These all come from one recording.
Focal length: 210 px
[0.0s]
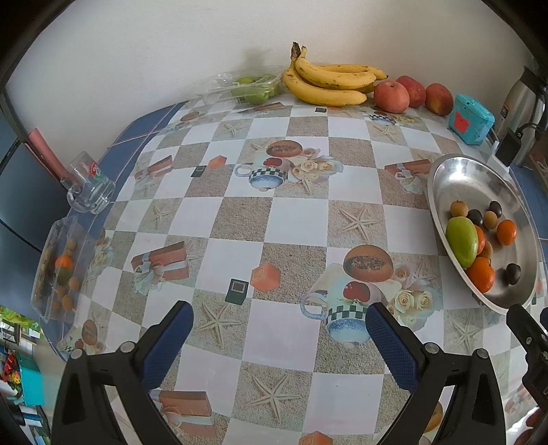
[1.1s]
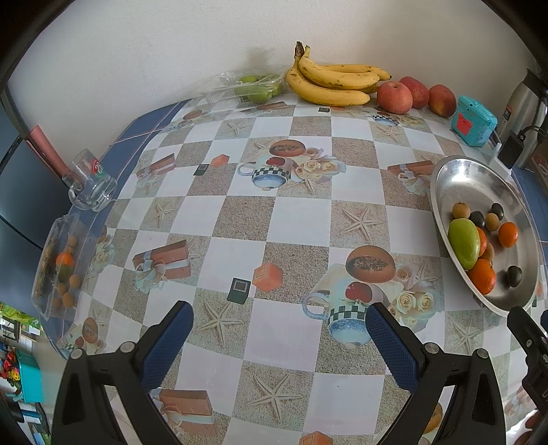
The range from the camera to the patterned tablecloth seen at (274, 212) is 0.240 metres.
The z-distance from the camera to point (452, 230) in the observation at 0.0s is 0.155 metres.
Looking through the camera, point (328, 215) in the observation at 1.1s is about 0.228 metres away.
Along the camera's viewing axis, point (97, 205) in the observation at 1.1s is 0.305 metres out.
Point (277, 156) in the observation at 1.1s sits 0.285 metres from the camera.
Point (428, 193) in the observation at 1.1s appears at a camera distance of 0.221 metres.
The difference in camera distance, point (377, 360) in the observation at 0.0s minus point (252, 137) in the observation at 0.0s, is -0.163 metres.
